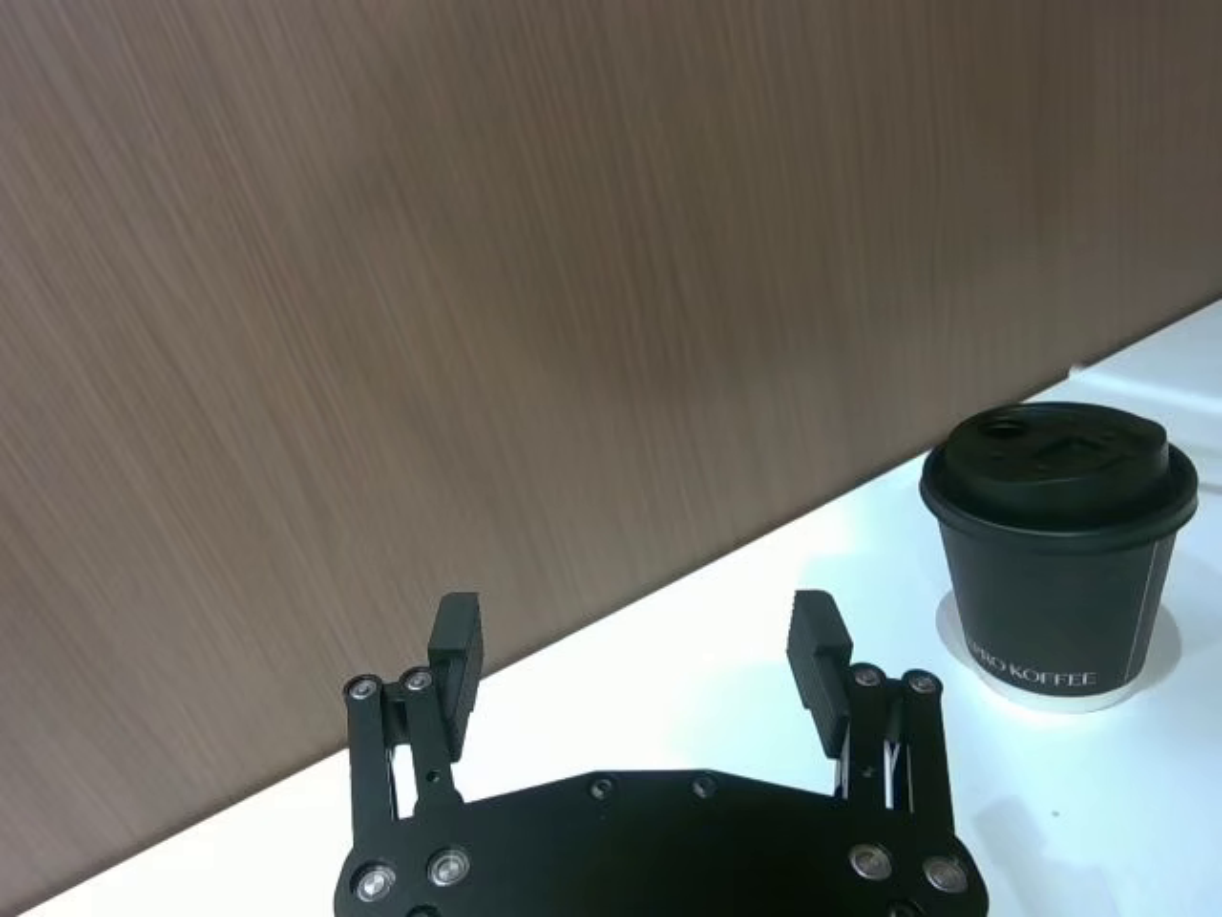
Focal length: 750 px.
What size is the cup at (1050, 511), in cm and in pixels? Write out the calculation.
Actual span: about 12.0 cm
Opposite edges: (993, 686), (1086, 405)
Span in the image = sqrt((1086 - 993)^2 + (686 - 405)^2) = 296 px
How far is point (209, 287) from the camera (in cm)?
30.6
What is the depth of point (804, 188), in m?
0.41
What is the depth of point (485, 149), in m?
0.34
